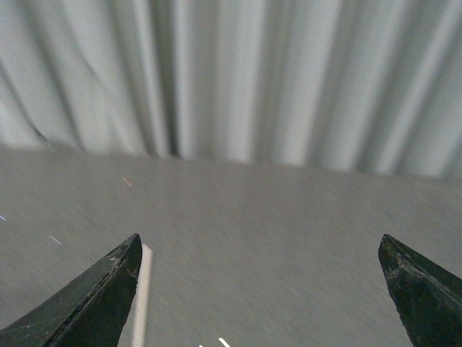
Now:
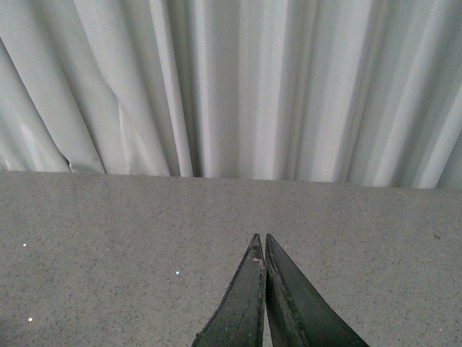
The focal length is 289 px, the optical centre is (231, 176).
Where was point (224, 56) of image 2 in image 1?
[203, 38]
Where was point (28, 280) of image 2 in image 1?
[1, 246]
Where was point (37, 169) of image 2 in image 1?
[8, 143]
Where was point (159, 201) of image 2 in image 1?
[135, 177]
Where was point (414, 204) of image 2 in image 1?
[374, 187]
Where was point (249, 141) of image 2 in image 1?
[225, 123]
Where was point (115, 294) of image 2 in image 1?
[90, 260]
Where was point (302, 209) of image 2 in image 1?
[272, 188]
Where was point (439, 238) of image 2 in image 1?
[391, 216]
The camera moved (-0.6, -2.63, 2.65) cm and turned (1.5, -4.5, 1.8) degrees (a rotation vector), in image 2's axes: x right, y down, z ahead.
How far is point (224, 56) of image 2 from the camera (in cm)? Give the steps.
In image 1: (203, 38)
Lens distortion: small
Corrected for the turn = (203, 38) rotated by (-1.5, 4.5, -1.8) degrees = (222, 48)
Shift in y = 48 − 56 = -8 px, too small to triangulate
Estimated depth ≈ 53.1 cm
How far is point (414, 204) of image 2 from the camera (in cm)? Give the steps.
In image 1: (374, 187)
Lens distortion: small
Corrected for the turn = (374, 187) rotated by (-1.5, 4.5, -1.8) degrees = (404, 190)
Shift in y = 190 − 204 = -14 px
Pixels from centre = 190 − 176 = 14 px
Depth = (focal length × move down − pixels from centre × move ahead) ÷ shift = (289 × (-2.63) − 14 × 2.65) ÷ (-14) = (-760.07 − 37.1) ÷ (-14) = -797.17 ÷ (-14) = 56.9 cm
